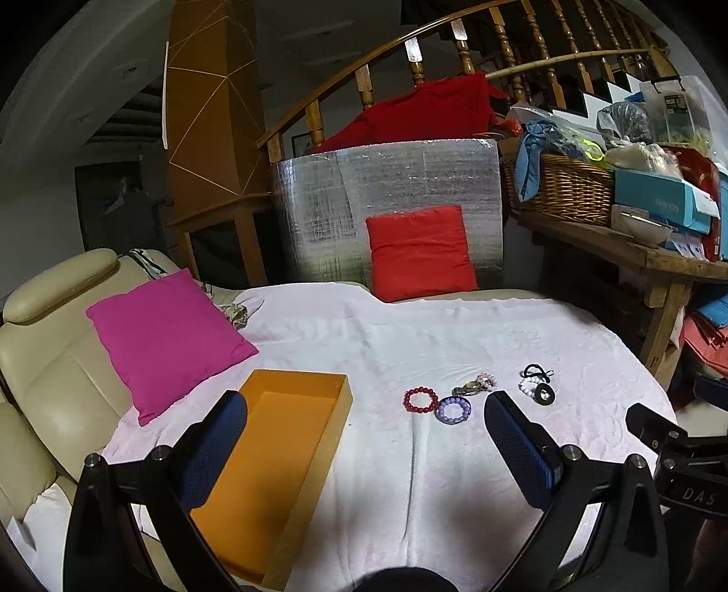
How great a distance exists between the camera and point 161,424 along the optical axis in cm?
48.3

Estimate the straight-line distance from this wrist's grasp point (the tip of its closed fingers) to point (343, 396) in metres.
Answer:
0.334

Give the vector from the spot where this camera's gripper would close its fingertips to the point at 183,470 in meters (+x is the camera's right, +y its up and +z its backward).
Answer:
(-0.051, -0.010, 0.073)

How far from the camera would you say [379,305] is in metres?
0.894

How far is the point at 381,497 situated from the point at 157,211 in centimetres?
524.5

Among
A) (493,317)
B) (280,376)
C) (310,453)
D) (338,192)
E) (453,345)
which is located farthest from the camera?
(338,192)

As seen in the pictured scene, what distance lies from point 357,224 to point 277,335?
2.110 ft

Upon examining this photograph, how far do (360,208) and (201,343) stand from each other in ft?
2.817

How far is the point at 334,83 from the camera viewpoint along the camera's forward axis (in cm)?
96.8

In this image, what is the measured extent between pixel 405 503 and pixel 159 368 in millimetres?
611

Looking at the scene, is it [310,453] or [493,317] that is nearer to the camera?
[310,453]

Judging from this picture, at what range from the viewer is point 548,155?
0.617m

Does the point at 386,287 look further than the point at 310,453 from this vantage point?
Yes

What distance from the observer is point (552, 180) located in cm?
65.5

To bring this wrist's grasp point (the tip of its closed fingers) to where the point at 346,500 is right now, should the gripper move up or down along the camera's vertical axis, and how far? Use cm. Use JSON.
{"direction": "down", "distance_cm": 22.2}

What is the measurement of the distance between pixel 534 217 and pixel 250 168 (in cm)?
118.5

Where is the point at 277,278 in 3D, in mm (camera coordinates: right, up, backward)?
(-397, 161, -1244)

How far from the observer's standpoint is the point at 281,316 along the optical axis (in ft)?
2.806

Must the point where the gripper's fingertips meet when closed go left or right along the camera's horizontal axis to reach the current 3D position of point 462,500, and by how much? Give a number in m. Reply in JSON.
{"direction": "right", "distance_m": 0.131}

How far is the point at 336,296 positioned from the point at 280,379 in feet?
1.379

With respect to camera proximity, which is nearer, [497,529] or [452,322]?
[497,529]

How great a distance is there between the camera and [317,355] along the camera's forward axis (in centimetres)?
68.5

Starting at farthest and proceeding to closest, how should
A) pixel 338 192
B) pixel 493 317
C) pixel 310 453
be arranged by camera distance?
1. pixel 338 192
2. pixel 493 317
3. pixel 310 453

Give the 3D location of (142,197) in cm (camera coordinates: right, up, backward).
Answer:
(-361.7, 188.0, -321.7)

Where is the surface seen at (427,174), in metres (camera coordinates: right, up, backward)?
(0.271, 0.590, -1.068)

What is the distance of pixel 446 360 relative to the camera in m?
0.576

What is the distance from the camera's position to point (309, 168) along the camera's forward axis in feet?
3.628
